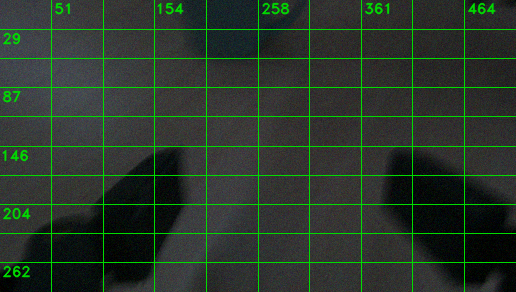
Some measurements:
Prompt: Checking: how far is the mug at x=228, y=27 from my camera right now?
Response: 202 mm or so.

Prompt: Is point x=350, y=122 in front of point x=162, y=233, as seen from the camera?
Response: no

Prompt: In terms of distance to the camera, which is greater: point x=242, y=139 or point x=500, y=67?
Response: That's point x=500, y=67.

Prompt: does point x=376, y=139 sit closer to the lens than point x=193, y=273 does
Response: no

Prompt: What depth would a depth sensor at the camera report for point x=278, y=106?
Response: Maybe 204 mm.

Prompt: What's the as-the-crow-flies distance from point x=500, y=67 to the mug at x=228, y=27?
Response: I get 274 mm.

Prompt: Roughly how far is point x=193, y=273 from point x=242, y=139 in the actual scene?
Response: They're about 88 mm apart.

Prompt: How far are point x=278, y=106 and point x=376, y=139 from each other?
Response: Best guess: 77 mm.

